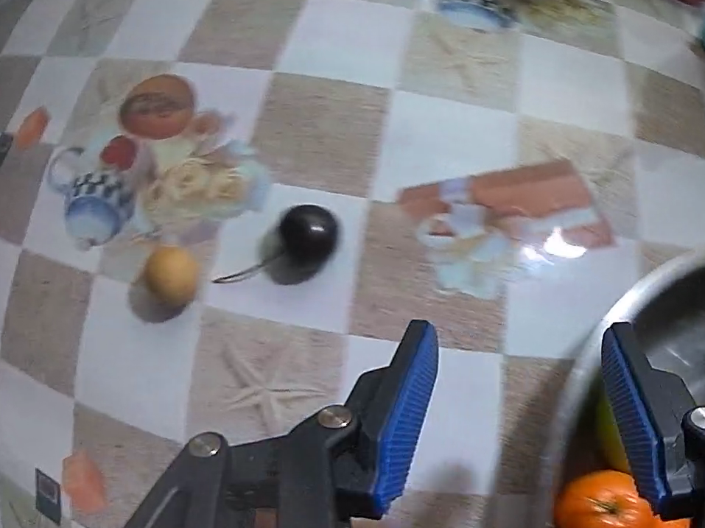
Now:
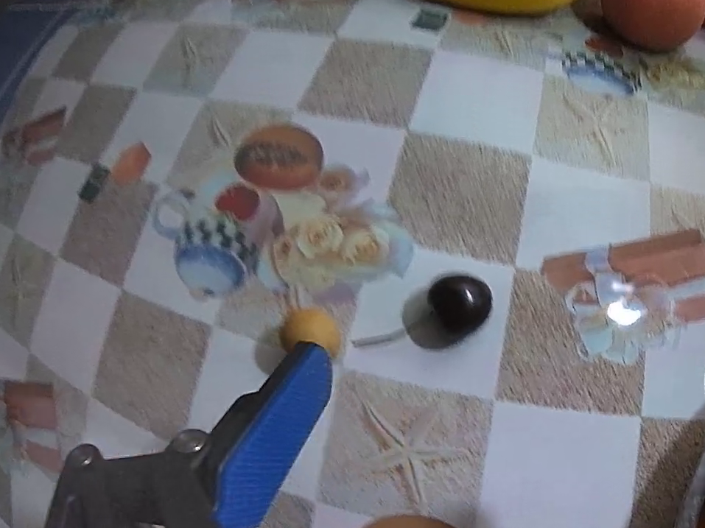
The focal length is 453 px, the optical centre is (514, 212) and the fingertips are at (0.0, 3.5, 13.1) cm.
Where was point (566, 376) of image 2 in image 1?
[421, 311]
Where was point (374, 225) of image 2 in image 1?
[237, 164]
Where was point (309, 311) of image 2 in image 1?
[171, 250]
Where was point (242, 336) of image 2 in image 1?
[119, 282]
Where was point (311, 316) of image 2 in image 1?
[170, 253]
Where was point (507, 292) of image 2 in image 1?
[359, 224]
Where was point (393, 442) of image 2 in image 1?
[250, 380]
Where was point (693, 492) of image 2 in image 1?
[554, 436]
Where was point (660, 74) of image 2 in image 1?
[541, 9]
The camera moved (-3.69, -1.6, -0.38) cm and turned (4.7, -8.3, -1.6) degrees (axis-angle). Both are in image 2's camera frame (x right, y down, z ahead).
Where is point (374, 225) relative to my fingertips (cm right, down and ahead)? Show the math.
Same point in image 1: (237, 164)
Lens distortion: too large to triangulate
Estimated depth ≈ 20.7 cm
Right of the camera ≈ -6.6 cm
Down from the camera ≈ 0.6 cm
From the fingertips = (right, down, depth) - fingertips = (-6.6, 0.6, 20.7) - (0.0, 3.5, 13.1) = (-6.6, -2.9, 7.6) cm
Between the fingers? no
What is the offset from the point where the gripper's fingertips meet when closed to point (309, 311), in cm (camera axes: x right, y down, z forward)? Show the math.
Same point in image 1: (171, 250)
Lens distortion: too large to triangulate
Estimated depth ≈ 16.6 cm
Right of the camera ≈ -8.3 cm
Down from the camera ≈ 4.0 cm
From the fingertips = (right, down, depth) - fingertips = (-8.3, 4.0, 16.6) - (0.0, 3.5, 13.1) = (-8.3, 0.5, 3.5) cm
Between the fingers? no
